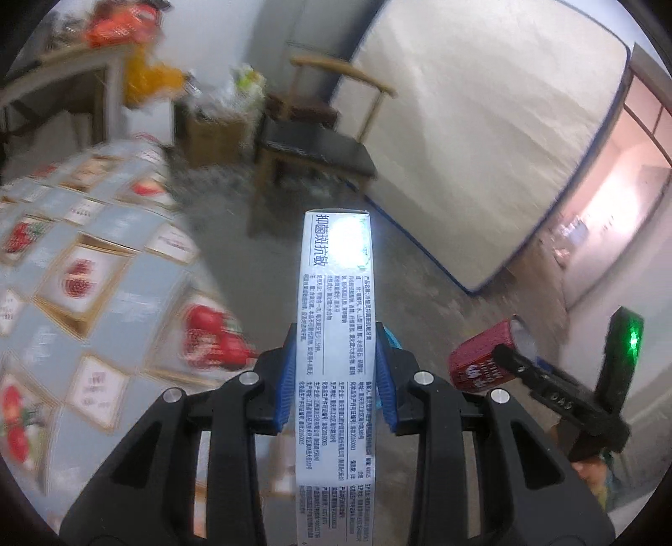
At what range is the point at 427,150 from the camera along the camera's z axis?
1.185 m

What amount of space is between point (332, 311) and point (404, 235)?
1387 mm

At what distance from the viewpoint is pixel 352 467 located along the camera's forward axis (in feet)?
0.263

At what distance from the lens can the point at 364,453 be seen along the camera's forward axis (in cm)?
8.4

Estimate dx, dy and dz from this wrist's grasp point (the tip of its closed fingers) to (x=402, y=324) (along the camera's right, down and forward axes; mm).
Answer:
(255, 185, 842)

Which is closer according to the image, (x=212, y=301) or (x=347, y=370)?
(x=347, y=370)

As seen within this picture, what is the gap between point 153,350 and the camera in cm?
19.0

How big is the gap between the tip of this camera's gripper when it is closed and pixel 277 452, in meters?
0.136

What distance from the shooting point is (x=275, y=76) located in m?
1.242

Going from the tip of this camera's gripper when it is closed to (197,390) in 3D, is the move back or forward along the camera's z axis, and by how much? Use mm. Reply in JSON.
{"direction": "forward", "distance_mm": 53}

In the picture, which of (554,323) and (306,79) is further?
(554,323)

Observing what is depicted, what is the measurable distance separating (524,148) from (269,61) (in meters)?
1.573

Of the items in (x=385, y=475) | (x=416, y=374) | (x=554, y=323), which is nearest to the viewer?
(x=416, y=374)

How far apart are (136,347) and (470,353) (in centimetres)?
32.9

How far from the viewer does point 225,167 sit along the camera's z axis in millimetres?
1291

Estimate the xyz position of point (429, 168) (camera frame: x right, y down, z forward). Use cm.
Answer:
(47.3, -51.6, 121.2)

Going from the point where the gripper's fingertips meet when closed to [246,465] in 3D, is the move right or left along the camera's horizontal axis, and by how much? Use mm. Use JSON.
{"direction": "left", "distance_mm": 21}

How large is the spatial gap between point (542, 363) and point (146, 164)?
687 mm

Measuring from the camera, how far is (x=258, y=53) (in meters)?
1.284

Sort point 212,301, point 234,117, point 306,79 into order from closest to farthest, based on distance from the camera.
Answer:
point 212,301 → point 234,117 → point 306,79

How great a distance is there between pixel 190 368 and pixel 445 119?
1.394 meters

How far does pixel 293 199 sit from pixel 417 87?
0.925 metres

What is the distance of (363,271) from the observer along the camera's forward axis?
0.119 metres

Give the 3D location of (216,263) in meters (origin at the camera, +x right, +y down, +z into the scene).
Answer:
(-0.437, -0.018, 0.860)

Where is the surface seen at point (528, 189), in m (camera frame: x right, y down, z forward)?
(0.880, -0.363, 0.915)

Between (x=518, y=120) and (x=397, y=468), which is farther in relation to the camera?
(x=518, y=120)

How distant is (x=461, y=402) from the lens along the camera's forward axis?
0.067m
